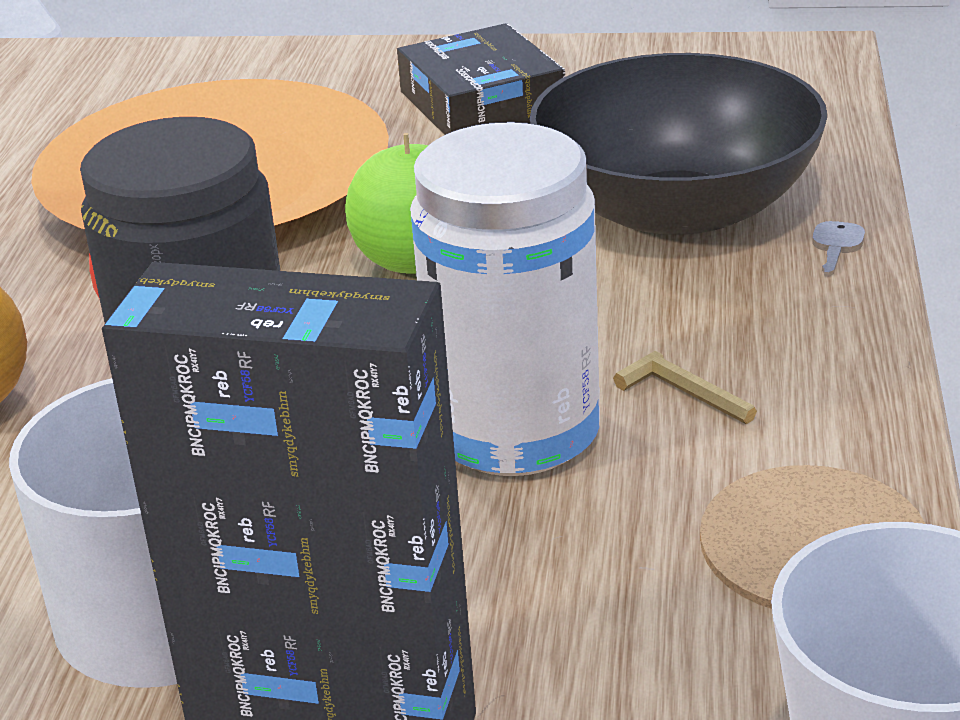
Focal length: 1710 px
Query: Estimate the extra distance from the camera to the bowl seen at x=685, y=137 compared with the hex key seen at x=685, y=384. Report lengths in mm.
Result: 182
Query: how far is it the bowl seen at x=685, y=137 to the box seen at x=297, y=491
Report lengths in mm.
Result: 479
Query: What is the distance between the camera and point x=55, y=190 in mm?
Result: 907
Query: Could you estimate how far the box seen at x=297, y=491 is from the camera in mm?
Result: 503
